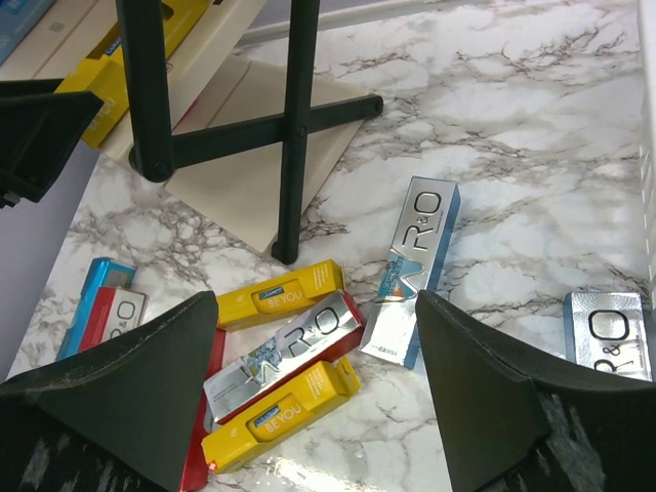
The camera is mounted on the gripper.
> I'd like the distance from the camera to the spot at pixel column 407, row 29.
The range from the camera to the spot at pixel column 407, row 29 is 547 millimeters.
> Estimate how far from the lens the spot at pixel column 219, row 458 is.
The z-distance from the camera to the spot at pixel column 219, row 458 is 404 millimeters.
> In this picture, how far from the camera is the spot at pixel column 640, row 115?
From the lens, the spot at pixel column 640, row 115 is about 384 millimeters away.
